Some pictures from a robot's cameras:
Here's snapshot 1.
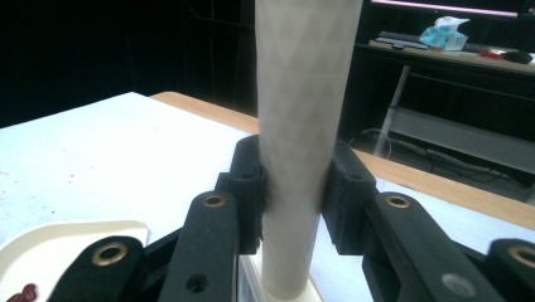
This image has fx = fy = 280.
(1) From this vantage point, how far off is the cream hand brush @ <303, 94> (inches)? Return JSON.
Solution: {"answer_in": 2.7}
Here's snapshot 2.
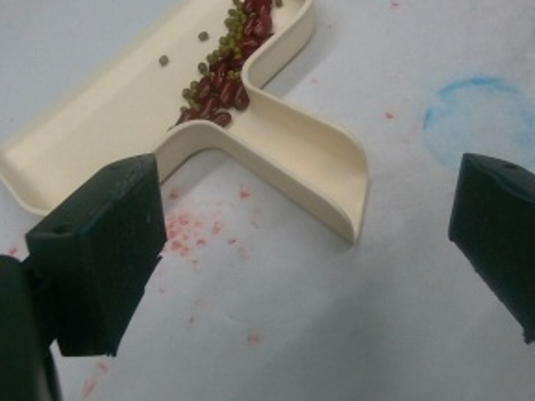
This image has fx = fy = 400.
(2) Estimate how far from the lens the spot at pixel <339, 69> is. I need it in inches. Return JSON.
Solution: {"answer_in": 7.4}
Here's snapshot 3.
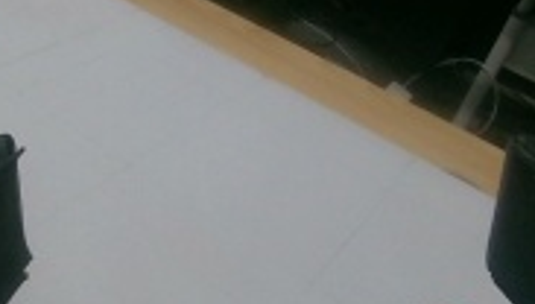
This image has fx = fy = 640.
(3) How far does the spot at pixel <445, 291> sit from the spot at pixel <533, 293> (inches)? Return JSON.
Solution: {"answer_in": 10.2}
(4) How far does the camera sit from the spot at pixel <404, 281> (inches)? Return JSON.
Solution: {"answer_in": 13.3}
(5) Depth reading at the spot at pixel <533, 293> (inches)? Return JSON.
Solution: {"answer_in": 3.6}
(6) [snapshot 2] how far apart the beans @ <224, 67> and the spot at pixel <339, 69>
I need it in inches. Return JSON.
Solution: {"answer_in": 2.2}
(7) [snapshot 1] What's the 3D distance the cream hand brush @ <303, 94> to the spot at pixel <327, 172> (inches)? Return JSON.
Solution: {"answer_in": 1.2}
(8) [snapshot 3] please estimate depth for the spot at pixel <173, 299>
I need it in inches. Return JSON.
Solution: {"answer_in": 11.4}
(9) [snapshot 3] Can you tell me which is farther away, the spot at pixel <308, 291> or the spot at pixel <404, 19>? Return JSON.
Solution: {"answer": "spot at pixel <404, 19>"}
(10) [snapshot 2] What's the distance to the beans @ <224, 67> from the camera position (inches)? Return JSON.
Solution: {"answer_in": 7.9}
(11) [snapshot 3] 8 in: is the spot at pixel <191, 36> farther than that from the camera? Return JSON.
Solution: {"answer": true}
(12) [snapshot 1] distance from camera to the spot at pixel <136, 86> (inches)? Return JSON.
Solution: {"answer_in": 55.2}
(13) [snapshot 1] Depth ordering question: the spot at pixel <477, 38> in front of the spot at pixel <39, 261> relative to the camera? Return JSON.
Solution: {"answer": false}
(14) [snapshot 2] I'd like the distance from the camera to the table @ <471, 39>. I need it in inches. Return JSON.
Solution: {"answer_in": 6.9}
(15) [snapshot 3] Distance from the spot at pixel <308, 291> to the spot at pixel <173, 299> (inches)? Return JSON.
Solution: {"answer_in": 2.7}
